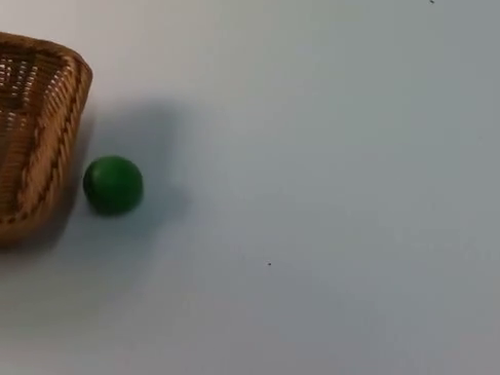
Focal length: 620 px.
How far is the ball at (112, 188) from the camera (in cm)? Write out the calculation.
Actual size ≈ 4.8 cm
Edge pixels: (112, 155), (112, 216)
Apparent size = 216 − 155 = 61 px
Depth = focal length × actual size ÷ apparent size = 620 × 4.8 ÷ 61 = 48.8 cm
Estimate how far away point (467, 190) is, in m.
0.503
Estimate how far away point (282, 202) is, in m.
0.499
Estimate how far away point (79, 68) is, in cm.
53.1
